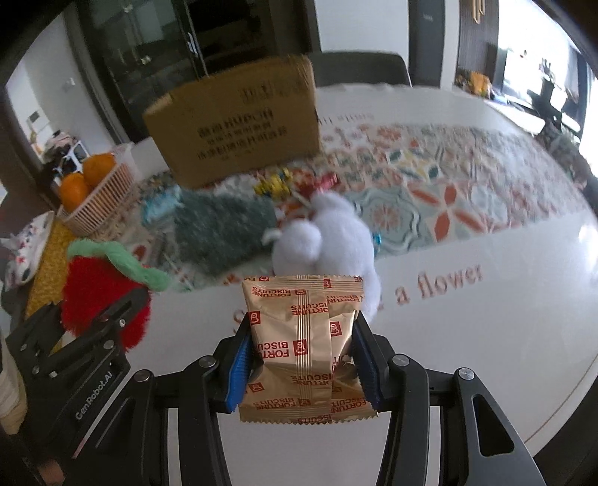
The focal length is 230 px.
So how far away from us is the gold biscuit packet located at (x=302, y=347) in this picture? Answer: 8.9 cm
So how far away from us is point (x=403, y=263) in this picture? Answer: 22.2 cm
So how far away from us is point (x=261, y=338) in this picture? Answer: 9.1 cm
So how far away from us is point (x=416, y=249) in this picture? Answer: 22.8 cm
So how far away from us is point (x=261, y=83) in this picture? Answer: 21.9 cm
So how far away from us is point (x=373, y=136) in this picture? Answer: 35.7 cm
